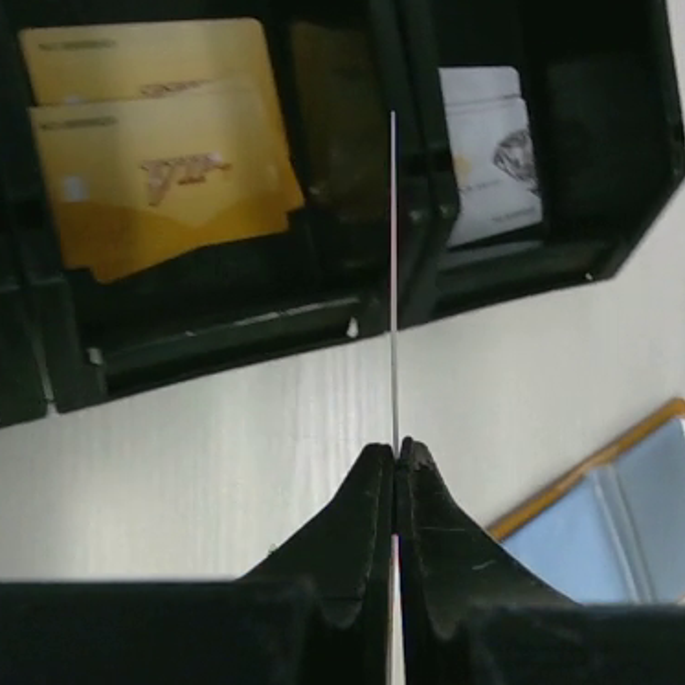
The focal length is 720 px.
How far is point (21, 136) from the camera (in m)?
0.17
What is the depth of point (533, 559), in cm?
34.4
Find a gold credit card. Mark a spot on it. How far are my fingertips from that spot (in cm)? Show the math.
Where the fingertips would meet: at (397, 461), depth ~ 14.9 cm
Gold credit card: at (153, 182), depth ~ 25.7 cm
Forward = object depth - fingertip depth = 25.7 - 14.9 = 10.8 cm
Right of the fingertips ~ -8.7 cm
Down from the fingertips ~ -8.6 cm
Total distance = sqrt(forward**2 + right**2 + down**2) = sqrt(10.8**2 + (-8.7)**2 + (-8.6)**2) = 16.3 cm
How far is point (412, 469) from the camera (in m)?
0.12
